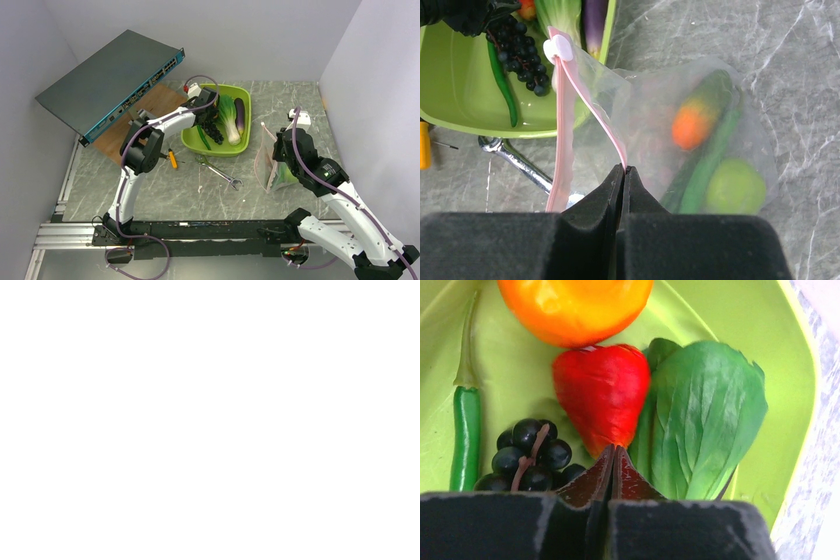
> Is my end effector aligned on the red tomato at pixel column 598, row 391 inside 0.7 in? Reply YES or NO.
NO
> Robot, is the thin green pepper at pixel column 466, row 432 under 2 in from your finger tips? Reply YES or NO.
NO
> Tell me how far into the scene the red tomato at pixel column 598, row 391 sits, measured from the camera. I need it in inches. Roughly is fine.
5 in
